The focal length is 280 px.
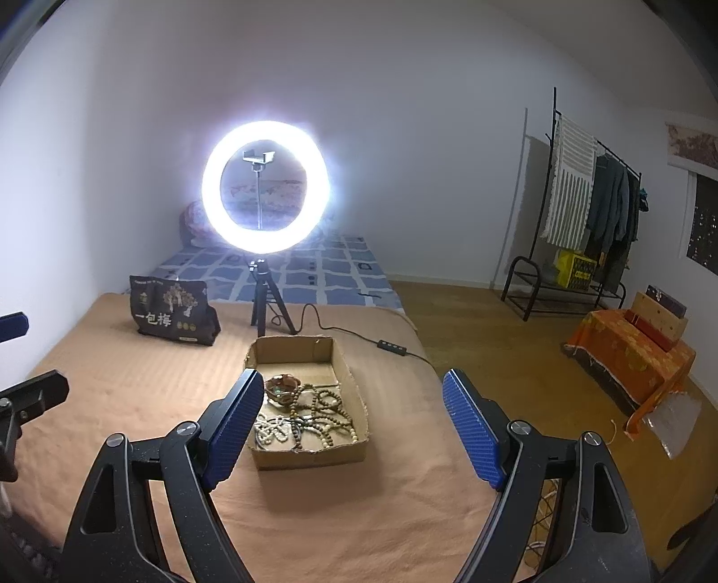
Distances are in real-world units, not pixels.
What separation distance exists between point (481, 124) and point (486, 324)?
4.558 ft

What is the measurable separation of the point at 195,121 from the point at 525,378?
2.059m

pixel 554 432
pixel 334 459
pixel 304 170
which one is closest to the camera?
pixel 334 459

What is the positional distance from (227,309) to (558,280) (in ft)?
6.936

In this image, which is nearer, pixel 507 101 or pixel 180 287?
pixel 180 287

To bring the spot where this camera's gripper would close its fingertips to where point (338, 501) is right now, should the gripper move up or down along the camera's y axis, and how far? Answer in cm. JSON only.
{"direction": "down", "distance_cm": 23.2}

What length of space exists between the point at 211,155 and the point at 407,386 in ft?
1.984

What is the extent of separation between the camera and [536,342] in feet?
4.442

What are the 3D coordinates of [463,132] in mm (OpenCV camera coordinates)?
(758, -1142, 1540)

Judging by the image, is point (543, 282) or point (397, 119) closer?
point (397, 119)

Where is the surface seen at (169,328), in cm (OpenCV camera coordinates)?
(-42.4, 7.0, 53.5)

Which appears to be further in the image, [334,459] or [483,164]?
[483,164]

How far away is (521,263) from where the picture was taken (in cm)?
186.5

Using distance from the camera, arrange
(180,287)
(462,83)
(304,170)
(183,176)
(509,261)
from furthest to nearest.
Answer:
(509,261)
(462,83)
(183,176)
(180,287)
(304,170)

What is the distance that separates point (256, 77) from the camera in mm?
1238

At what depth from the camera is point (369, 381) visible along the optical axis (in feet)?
1.731

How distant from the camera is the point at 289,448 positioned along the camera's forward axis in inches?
14.04

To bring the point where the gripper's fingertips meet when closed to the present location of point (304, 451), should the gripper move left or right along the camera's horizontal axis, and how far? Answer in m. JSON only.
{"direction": "left", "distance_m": 0.062}

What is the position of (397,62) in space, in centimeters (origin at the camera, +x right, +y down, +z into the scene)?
(28.7, -153.6, 129.5)

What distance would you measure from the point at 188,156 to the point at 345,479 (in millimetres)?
1476

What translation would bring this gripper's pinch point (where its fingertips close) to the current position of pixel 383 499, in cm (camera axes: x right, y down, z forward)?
(4.0, 23.6, 17.1)

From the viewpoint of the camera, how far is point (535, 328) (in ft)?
4.977

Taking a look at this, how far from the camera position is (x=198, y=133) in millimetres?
1103

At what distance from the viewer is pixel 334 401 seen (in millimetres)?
455

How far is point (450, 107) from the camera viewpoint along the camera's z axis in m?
1.459

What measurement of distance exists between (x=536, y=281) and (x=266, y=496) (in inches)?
72.34

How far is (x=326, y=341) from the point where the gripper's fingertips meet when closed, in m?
0.424
